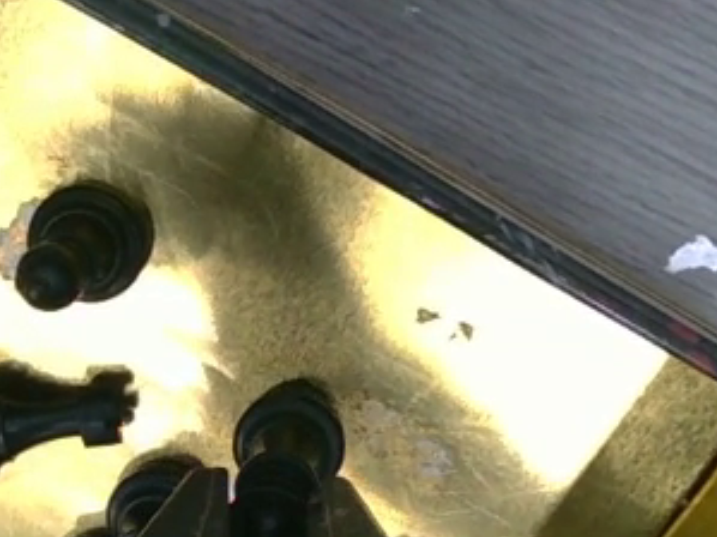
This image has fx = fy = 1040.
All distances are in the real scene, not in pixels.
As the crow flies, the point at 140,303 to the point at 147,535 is 6.9 centimeters.
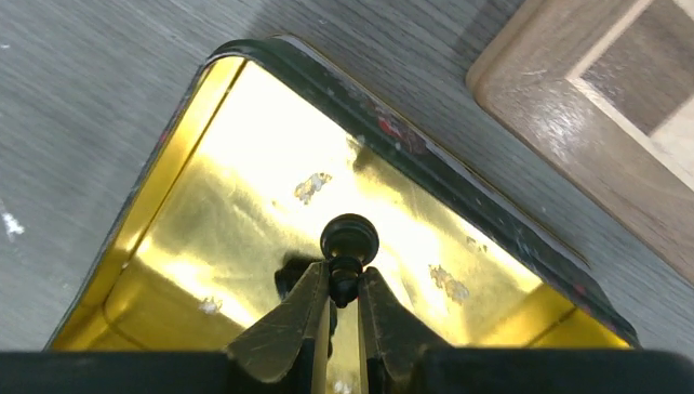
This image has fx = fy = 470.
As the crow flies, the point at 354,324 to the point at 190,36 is 14.0 centimeters.
